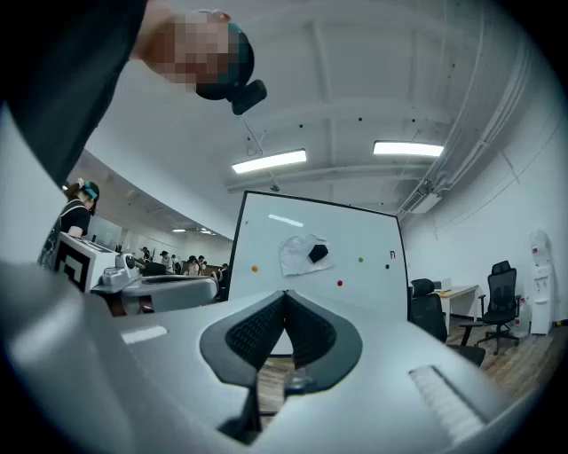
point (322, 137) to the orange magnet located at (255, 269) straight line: 271 cm
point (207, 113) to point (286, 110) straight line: 143 cm
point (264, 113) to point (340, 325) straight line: 279 cm
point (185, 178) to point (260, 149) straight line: 201 cm
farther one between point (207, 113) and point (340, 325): point (207, 113)
